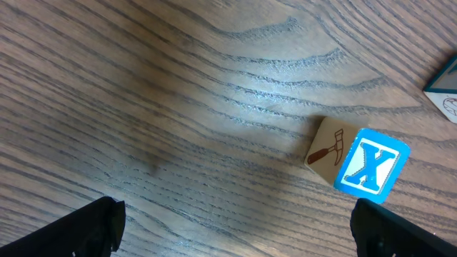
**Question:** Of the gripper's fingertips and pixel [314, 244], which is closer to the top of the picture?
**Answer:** the gripper's fingertips

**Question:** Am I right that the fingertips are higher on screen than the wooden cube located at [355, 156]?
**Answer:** no

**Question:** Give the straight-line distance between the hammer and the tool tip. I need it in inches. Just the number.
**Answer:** 2.3

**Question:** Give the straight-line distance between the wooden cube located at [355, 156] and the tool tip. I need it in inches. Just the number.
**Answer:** 2.5

